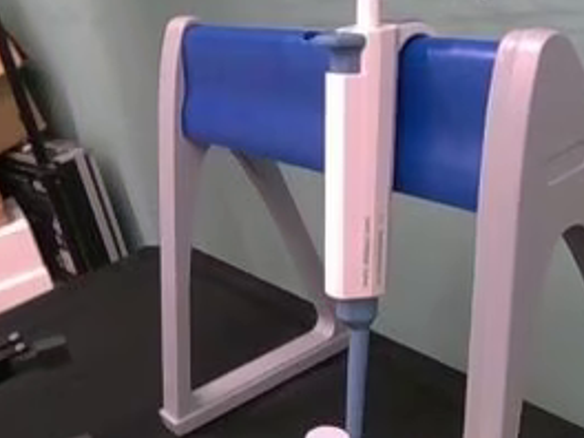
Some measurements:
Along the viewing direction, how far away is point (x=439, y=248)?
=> 102.5 centimetres
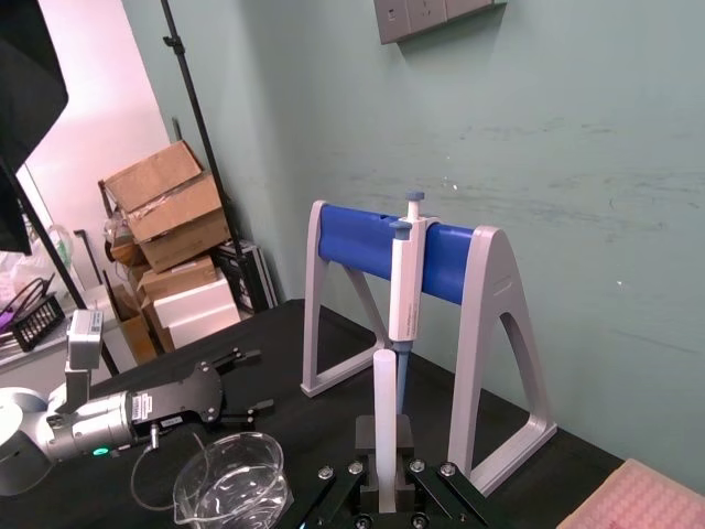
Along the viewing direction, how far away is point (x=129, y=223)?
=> 168.9 centimetres
